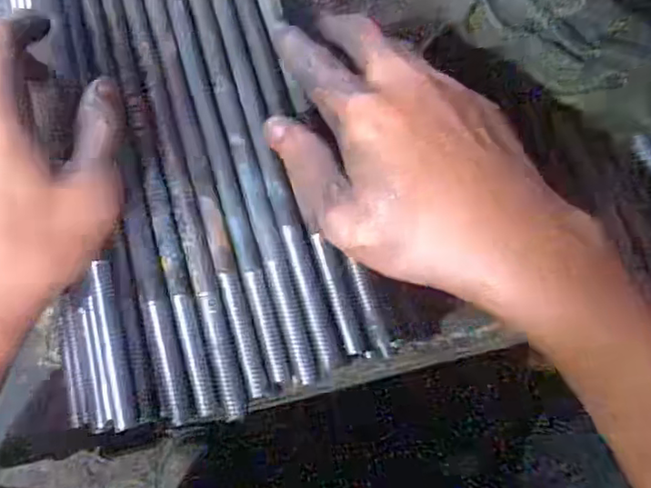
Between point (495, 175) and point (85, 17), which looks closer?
point (495, 175)

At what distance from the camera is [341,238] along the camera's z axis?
0.249 m

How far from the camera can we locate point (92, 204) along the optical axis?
0.231 metres

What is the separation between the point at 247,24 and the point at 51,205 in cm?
15.8

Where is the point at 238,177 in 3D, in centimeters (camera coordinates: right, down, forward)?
(-4.5, -3.4, 29.0)

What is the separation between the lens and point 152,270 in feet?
0.895

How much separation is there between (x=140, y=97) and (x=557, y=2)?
0.226 m

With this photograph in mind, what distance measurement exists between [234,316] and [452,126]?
130 mm

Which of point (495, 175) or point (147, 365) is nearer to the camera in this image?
point (495, 175)

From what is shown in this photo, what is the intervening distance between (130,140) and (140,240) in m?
0.054

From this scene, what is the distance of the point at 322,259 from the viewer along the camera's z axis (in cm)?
28.6

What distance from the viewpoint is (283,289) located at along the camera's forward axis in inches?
10.99

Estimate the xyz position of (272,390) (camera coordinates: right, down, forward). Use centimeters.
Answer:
(-2.6, 6.8, 27.4)

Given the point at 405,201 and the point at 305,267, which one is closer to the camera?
the point at 405,201

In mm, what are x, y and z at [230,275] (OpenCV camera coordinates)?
(-47, 16, 278)

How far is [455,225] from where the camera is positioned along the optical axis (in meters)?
0.238

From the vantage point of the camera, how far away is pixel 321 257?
0.286 meters

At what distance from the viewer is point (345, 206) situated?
0.247m

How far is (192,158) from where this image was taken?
28.8cm

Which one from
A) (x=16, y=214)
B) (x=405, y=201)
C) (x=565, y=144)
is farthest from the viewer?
(x=565, y=144)

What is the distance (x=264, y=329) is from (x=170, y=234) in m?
0.065

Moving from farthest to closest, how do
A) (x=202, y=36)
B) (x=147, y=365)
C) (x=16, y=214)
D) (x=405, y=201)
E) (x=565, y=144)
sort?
(x=565, y=144) → (x=202, y=36) → (x=147, y=365) → (x=405, y=201) → (x=16, y=214)

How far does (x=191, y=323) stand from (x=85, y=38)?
16.7 centimetres
